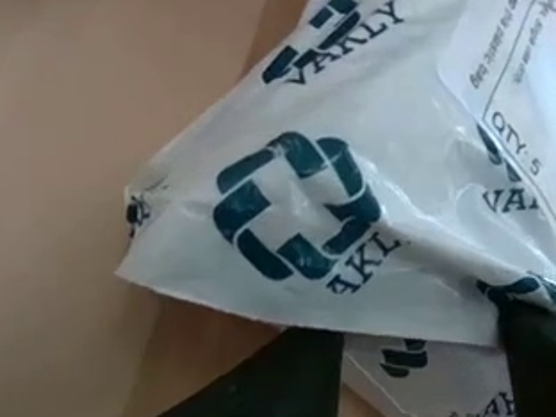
how far is it the surface at 362,293 to the surface at 13,179
In inches, please.
2.6 in.
Under 10 in from the camera, the surface at 13,179? (yes/no)
Yes.
does the surface at 61,312 sit further than 6 in away from the lens
(yes/no)
No.
Work out how far the surface at 540,114 is from the camera's viewpoint. In inches, please.
4.1 in.
Distance from camera to the surface at 362,293: does it exceed 6 in? (yes/no)
No.
